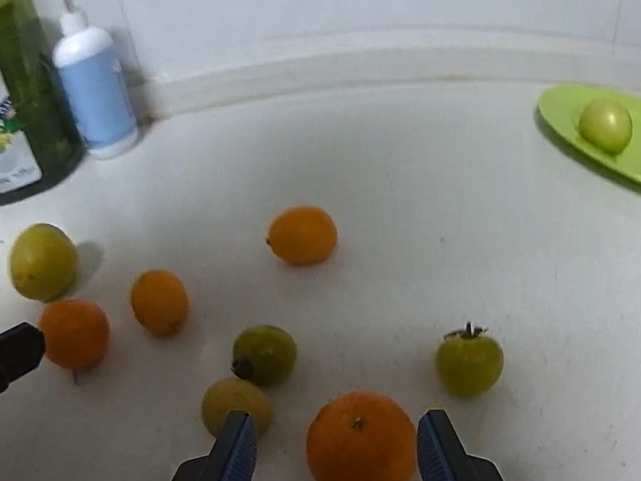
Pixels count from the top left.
Suppose a depth sensor read the green apple as exactly as far away as the green fruit at 264,355, and the reading for the green fruit at 264,355 was accurate. Was the reading for the green apple too low or too high? Format: JSON
Answer: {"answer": "too low"}
In a 1x2 grid whose cells are indexed by increasing x, which cell contains the green apple, column 0 or column 1? Format: JSON
Answer: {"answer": "column 1"}
Suppose you trimmed away the right half of the picture. Would most of the green apple remain? Format: JSON
Answer: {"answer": "no"}
Someone says the green apple is nearer to the camera than the green fruit at 264,355. Are they right? Format: JSON
Answer: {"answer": "no"}
